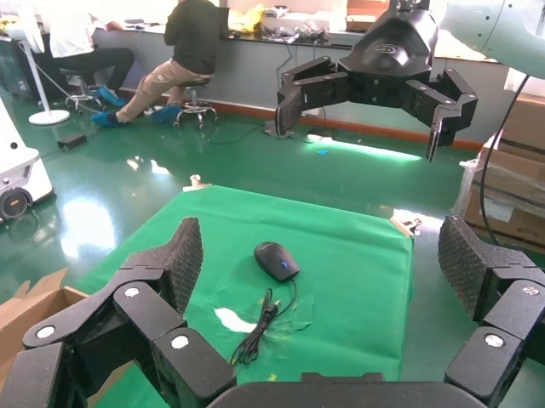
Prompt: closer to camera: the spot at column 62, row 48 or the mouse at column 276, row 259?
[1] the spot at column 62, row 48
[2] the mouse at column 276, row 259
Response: [2]

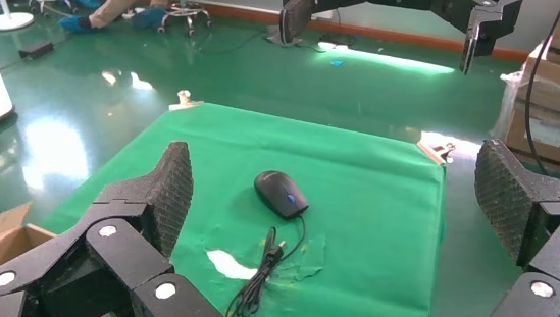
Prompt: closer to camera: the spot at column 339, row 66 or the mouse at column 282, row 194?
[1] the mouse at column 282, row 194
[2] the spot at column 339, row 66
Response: [1]

